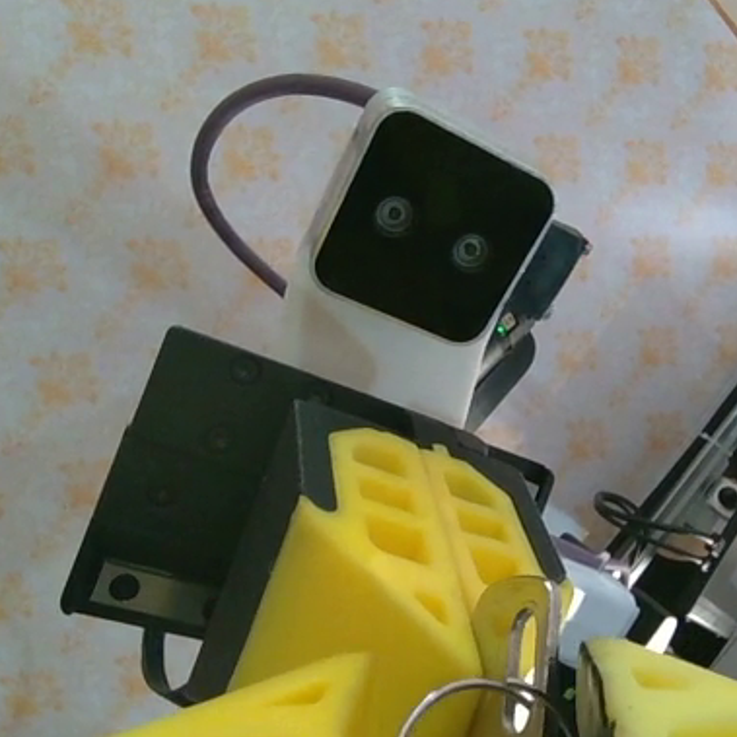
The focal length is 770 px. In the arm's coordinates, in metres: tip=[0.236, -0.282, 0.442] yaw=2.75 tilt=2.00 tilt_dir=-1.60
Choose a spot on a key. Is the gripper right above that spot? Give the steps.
Key: at (504, 677)
Going straight down, the gripper lands at: (477, 694)
Gap right in the picture ≈ 0.002 m
Gap up in the picture ≈ 0.004 m
Picture right, in the arm's axes = (cos(yaw), sin(yaw)) = (cos(2.75), sin(2.75)) = (-0.924, 0.382)
Picture up, in the arm's axes = (-sin(yaw), cos(yaw)) = (-0.382, -0.924)
Move = gap right × picture right + gap up × picture up = 0.002 × (-0.924, 0.382) + 0.004 × (-0.382, -0.924) = (-0.003, -0.003) m
New position = tip + move = (0.236, -0.282) + (-0.003, -0.003) = (0.233, -0.285) m
Distance to move = √((-0.003)² + (-0.003)²) = 0.004 m
Lined up (within 0.02 m)? 0.004 < 0.02, so yes
